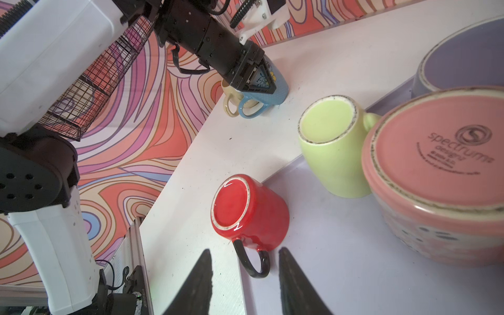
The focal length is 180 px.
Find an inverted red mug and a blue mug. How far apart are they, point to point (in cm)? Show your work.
Inverted red mug: at (253, 210), depth: about 21.0 cm
Blue mug: at (280, 91), depth: about 36.8 cm
Offset across the image: about 19.9 cm
Depth offset = 36.8 - 21.0 = 15.8 cm
Total distance = sqrt(offset across the image^2 + depth offset^2) = sqrt(19.9^2 + 15.8^2) = 25.4 cm
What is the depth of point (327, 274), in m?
0.202
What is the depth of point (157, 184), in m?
0.658
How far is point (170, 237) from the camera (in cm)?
44.4
